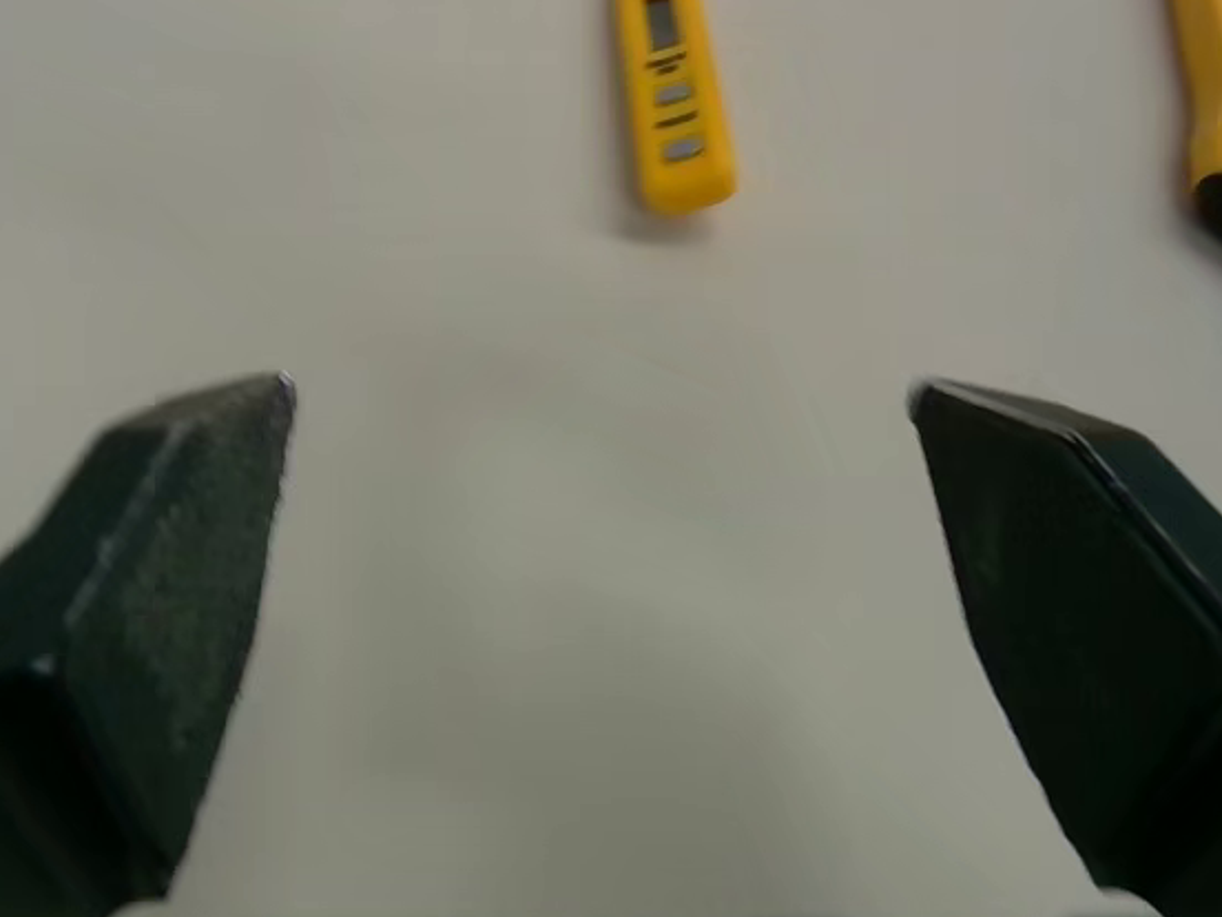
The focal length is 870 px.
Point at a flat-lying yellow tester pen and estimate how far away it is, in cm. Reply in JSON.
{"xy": [685, 165], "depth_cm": 16.3}
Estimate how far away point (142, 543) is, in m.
0.064
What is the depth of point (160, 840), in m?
0.066
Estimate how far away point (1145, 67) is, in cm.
18.7
